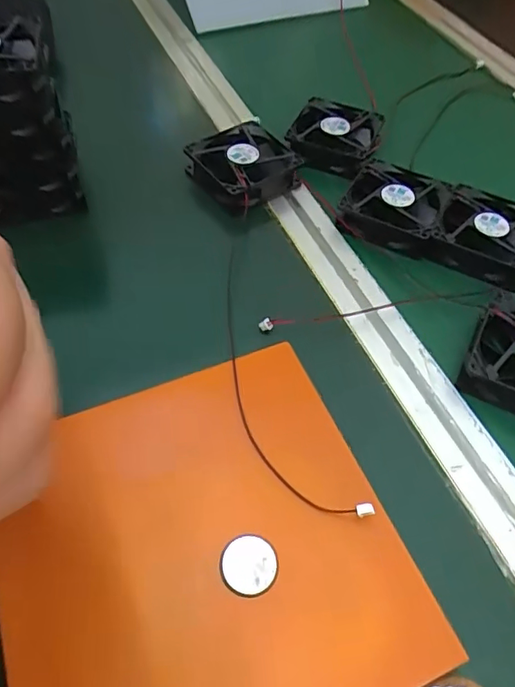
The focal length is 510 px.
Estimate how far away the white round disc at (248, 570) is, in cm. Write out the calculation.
Edge pixels: (248, 534), (248, 598)
True size ≈ 3.3 cm
Size in the image = 598 - 534 = 64 px
Distance = focal length * true size / size in the image = 510 * 3.3 / 64 = 26.3 cm
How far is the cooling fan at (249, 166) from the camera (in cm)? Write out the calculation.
Edge pixels: (199, 186), (288, 146)
True size ≈ 9.1 cm
Size in the image = sqrt((288 - 199)^2 + (186 - 146)^2) = 98 px
Distance = focal length * true size / size in the image = 510 * 9.1 / 98 = 47.4 cm
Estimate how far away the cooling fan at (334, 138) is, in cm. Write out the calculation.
Edge pixels: (291, 123), (375, 149)
True size ≈ 8.7 cm
Size in the image = sqrt((375 - 291)^2 + (149 - 123)^2) = 88 px
Distance = focal length * true size / size in the image = 510 * 8.7 / 88 = 50.4 cm
